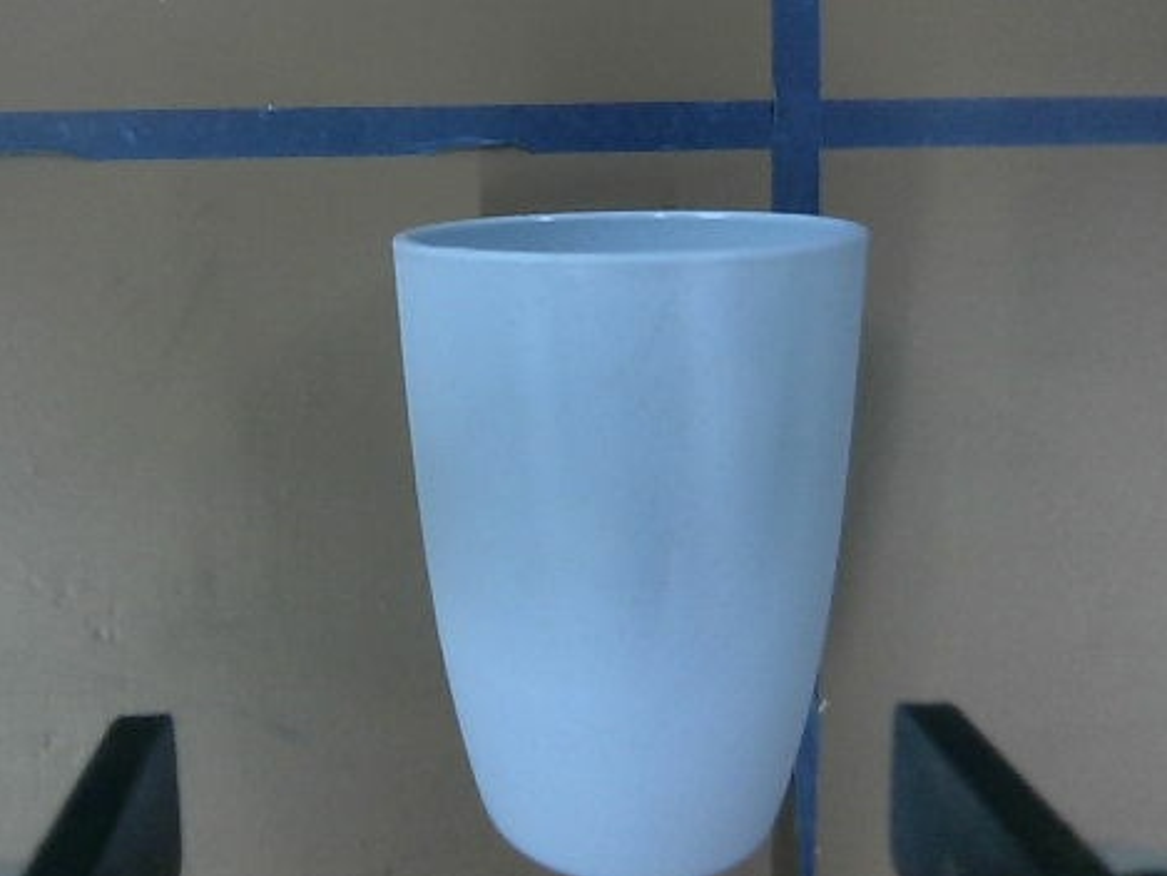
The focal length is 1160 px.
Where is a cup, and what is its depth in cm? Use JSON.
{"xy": [630, 541], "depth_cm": 17.4}
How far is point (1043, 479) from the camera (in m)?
0.239
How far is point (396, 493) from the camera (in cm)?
23.5
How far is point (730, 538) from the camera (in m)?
0.175
